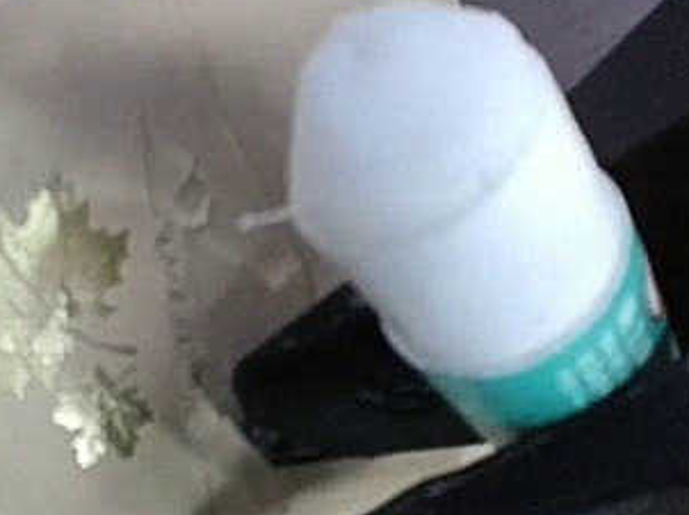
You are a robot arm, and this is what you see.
Measure the spot at pixel (687, 242) to the spot at pixel (3, 78), straight line. Give it in centimetres. A rough figure will do. Leave out the unit.
8

Measure the spot at pixel (233, 151) to the spot at pixel (249, 14), straight line. Give it in centimetres. A rough figure will do. Leave out the unit.
2

Measure the spot at pixel (96, 76) to the spot at pixel (126, 509), straight line. Give it in centimetres. A rough figure will do. Leave out the unit.
5

In this picture, how far from the camera is the spot at pixel (3, 78)? Give it in centimetres. A rough figure will do. Leave out the unit.
8

Is the spot at pixel (687, 242) less than 17 cm from the camera? (Y/N)
Y

Give me the range from the camera to the spot at pixel (249, 14). Give it in centimetres. A rough figure will do. Leave out the unit.
10

Give the depth of the spot at pixel (233, 151) relative to the camera. Give it in centimetres. A rough figure will do. Leave out the unit.
10

How far does the spot at pixel (126, 509) lie from the point of view of this shot? Give it in centimetres. A rough figure will do. Leave out the unit.
8

